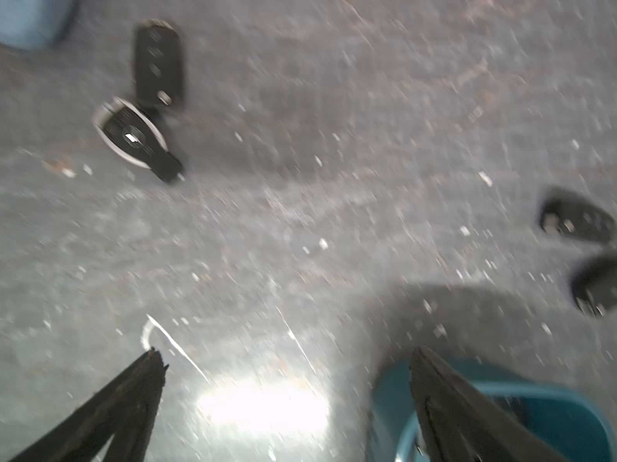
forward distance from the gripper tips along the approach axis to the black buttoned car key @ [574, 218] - 149mm
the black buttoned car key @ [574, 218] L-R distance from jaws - Right: 263mm
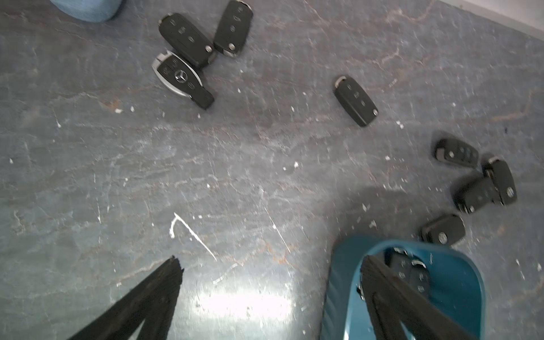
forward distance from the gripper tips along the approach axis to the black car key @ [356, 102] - 197mm
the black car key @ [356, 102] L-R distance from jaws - Right: 112mm
